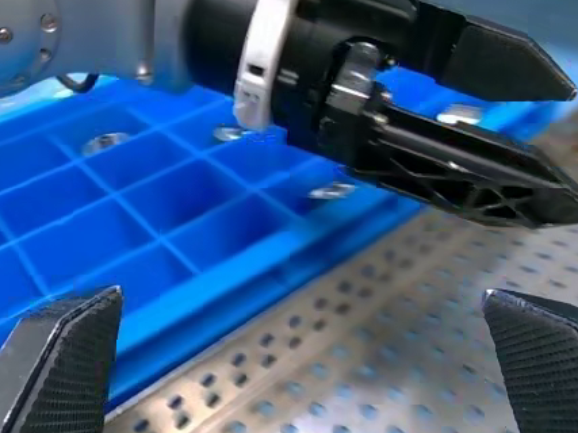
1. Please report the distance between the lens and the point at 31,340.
Depth: 7.0 centimeters.
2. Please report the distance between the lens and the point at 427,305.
Depth: 25.6 centimeters.
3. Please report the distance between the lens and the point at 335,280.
Depth: 22.8 centimeters.
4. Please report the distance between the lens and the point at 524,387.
Depth: 9.2 centimeters.
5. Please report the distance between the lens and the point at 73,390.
Depth: 7.2 centimeters.
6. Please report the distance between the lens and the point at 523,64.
Depth: 21.2 centimeters.
